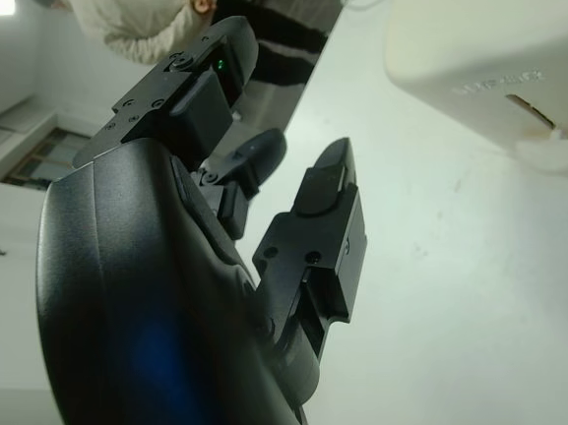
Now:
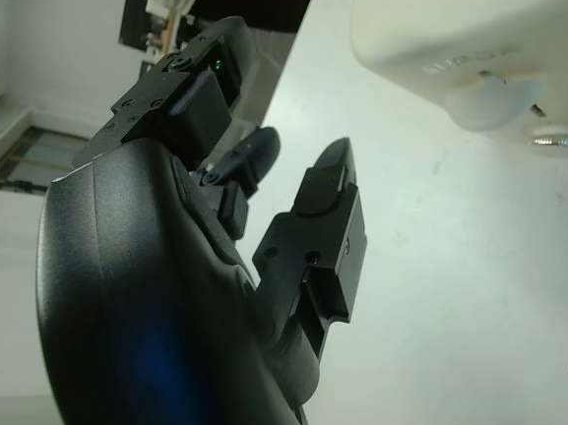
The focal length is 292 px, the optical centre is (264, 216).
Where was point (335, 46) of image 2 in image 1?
[360, 65]
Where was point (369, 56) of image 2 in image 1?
[403, 74]
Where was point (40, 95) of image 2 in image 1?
[67, 99]
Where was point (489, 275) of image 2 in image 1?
[507, 292]
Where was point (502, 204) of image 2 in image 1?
[522, 223]
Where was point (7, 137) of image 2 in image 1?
[32, 136]
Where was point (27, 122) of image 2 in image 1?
[52, 123]
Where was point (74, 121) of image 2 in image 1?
[97, 125]
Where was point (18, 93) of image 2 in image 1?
[46, 96]
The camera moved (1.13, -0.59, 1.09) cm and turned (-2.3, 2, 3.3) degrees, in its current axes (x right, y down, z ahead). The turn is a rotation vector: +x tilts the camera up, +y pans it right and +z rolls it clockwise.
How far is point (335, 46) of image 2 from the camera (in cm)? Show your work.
Same point in image 1: (360, 65)
Lens distortion: small
Without the rotation = (360, 65) rotated by (2.3, -2, -3.3) degrees = (342, 46)
Disparity in x = 342 - 335 = 7 px, too small to triangulate
Estimated depth ≈ 38.8 cm
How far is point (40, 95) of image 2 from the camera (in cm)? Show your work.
Same point in image 1: (67, 99)
Lens distortion: small
Without the rotation = (67, 99) rotated by (2.3, -2, -3.3) degrees = (41, 94)
Disparity in x = 41 - 40 = 1 px, too small to triangulate
Estimated depth ≈ 338.2 cm
